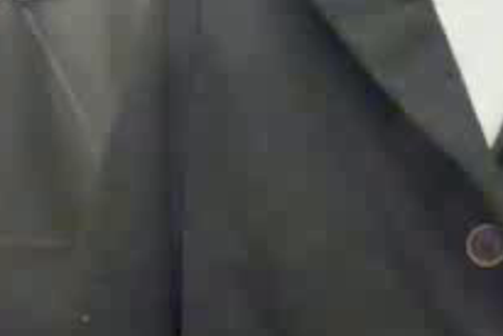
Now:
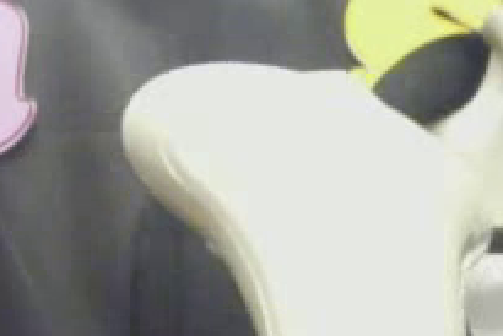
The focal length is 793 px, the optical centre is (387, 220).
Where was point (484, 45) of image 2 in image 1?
out of view
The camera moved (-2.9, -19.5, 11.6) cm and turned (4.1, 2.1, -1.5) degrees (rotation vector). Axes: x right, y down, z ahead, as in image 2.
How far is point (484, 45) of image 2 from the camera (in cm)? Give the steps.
Match in image 1: out of view, so can't triangulate
Depth by eye: about 42.0 cm
